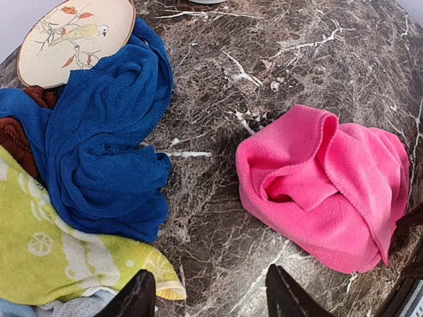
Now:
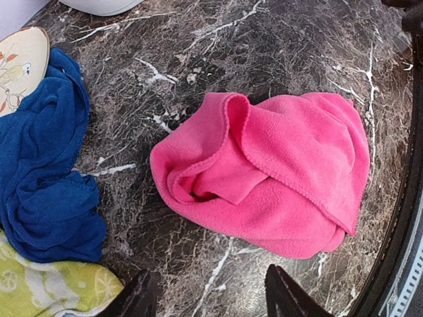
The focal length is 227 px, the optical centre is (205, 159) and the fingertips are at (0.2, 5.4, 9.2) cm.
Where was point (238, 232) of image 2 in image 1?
[306, 236]
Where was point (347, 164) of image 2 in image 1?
[392, 197]
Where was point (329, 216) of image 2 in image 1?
[375, 238]
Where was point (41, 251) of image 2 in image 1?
[88, 220]
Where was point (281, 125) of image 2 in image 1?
[357, 150]
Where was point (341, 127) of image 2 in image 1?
[396, 164]
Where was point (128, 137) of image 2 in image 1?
[208, 126]
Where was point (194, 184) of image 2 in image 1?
[271, 185]
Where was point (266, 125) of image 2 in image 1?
[344, 147]
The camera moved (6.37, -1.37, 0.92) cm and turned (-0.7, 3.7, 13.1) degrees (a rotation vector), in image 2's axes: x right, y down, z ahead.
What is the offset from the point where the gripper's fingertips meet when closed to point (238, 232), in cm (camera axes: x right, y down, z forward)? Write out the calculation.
Match in image 1: (306, 236)
Lens distortion: too large to triangulate
Depth ~ 17.7 cm
Right of the camera ~ 2.7 cm
Down from the camera ~ 5.9 cm
Offset = (right, down, depth) - fingertips = (2.7, 5.9, 17.7) - (0.2, 5.4, 9.2) = (2.5, 0.5, 8.5) cm
Between the fingers? no
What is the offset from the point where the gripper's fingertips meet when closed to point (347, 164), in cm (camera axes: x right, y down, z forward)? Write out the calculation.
Match in image 1: (392, 197)
Lens distortion: too large to triangulate
Depth ~ 21.3 cm
Right of the camera ~ 15.4 cm
Down from the camera ~ 0.5 cm
Offset = (right, down, depth) - fingertips = (15.4, 0.5, 21.3) - (0.2, 5.4, 9.2) = (15.2, -4.9, 12.1) cm
Between the fingers? no
